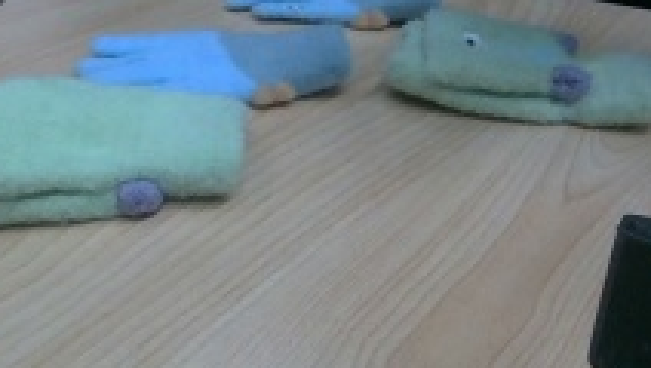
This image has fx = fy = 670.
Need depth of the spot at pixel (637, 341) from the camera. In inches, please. 3.6 in
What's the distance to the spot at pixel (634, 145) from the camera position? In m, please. 0.291 m
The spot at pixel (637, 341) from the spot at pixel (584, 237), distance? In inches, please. 5.9 in
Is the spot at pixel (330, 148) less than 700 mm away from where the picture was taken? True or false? true
